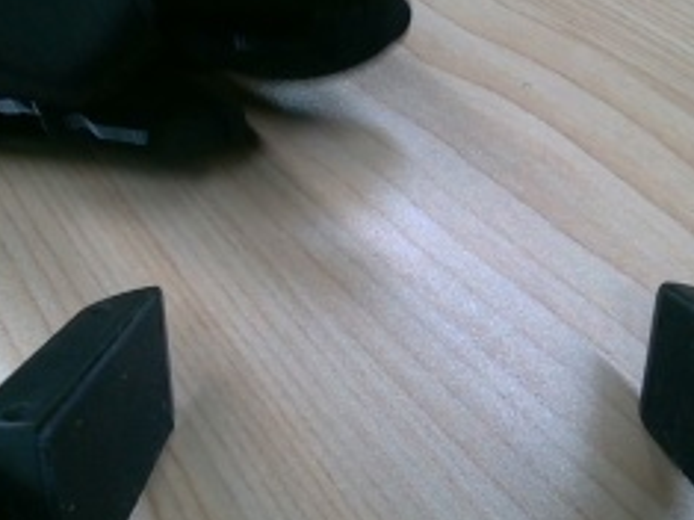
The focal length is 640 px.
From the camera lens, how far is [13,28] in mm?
106

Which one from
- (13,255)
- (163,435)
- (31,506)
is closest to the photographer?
(31,506)

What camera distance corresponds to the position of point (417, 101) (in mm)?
137

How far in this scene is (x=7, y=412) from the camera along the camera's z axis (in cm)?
6.1

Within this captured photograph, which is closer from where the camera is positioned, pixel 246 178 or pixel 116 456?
pixel 116 456

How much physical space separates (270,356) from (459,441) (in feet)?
0.110

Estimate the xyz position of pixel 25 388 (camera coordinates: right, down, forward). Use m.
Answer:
(-0.033, 0.013, 0.065)

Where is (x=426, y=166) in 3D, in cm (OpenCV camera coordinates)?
(1.6, -1.8, 12.8)

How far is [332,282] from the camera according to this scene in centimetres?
11.4

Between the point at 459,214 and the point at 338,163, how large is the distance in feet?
0.086

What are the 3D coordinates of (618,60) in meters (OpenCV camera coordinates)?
(0.061, -0.044, 0.143)

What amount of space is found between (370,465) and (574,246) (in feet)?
0.181

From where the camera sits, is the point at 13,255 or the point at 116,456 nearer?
the point at 116,456

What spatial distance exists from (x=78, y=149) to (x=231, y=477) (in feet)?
0.245

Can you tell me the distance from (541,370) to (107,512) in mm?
69

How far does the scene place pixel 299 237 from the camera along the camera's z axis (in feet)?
0.392

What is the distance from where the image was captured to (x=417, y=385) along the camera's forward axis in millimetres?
104

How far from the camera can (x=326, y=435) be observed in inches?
3.95

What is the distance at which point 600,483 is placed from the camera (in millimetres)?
96

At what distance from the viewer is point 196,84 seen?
0.135m

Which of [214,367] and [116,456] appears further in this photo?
[214,367]

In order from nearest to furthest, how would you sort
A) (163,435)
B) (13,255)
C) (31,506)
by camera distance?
(31,506) → (163,435) → (13,255)

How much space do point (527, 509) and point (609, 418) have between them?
2.1 centimetres
